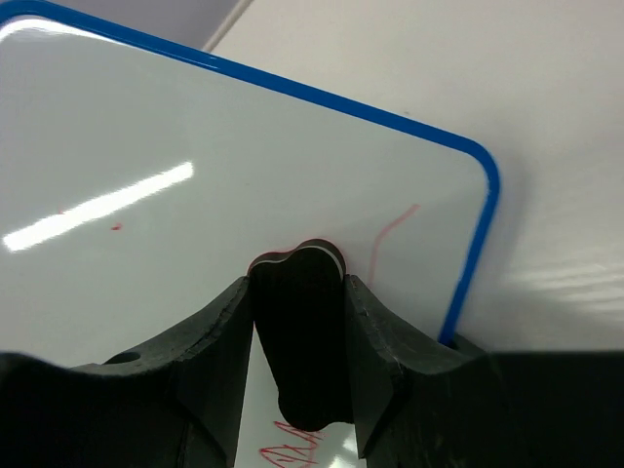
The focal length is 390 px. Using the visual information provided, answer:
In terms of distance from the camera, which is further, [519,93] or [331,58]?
[331,58]

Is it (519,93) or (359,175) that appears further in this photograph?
(519,93)

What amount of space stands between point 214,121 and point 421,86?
13.2 centimetres

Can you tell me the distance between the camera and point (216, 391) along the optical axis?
0.280 feet

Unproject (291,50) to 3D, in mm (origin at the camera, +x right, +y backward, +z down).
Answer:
(-19, -323, -157)

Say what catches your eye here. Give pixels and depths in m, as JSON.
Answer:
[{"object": "board", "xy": [194, 145], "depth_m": 0.139}, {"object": "black eraser", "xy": [296, 331], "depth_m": 0.143}]

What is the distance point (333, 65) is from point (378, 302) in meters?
0.218

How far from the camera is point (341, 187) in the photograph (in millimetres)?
147

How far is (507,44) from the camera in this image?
0.182m

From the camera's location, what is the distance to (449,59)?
0.205 m

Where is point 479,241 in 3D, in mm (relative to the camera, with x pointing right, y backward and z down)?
(78, -181, 2)

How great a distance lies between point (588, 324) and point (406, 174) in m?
0.090

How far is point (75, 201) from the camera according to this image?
0.454ft

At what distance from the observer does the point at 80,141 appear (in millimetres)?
134

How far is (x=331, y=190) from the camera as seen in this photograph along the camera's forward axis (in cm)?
14.7

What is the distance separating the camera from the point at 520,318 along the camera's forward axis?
6.46 inches

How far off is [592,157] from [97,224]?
0.630 feet

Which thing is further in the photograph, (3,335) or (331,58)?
(331,58)
